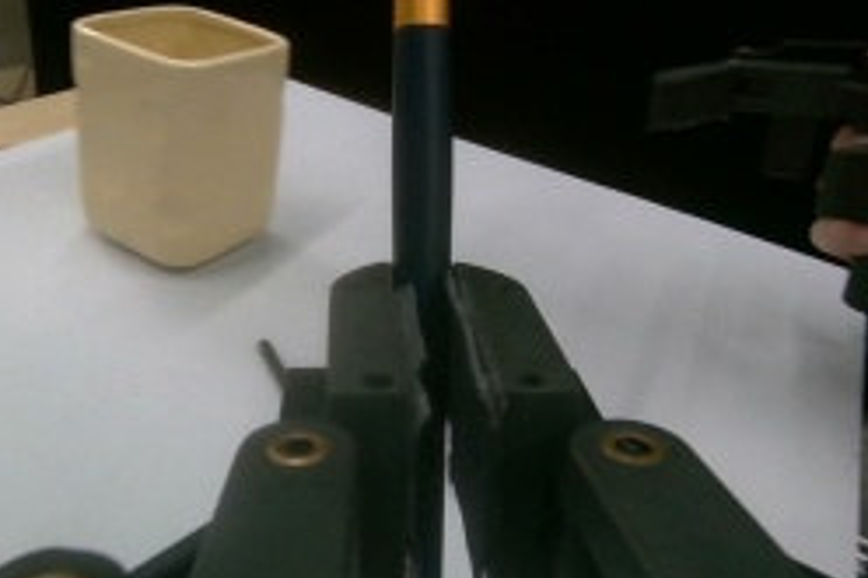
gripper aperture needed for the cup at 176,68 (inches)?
approx. 3.8 in
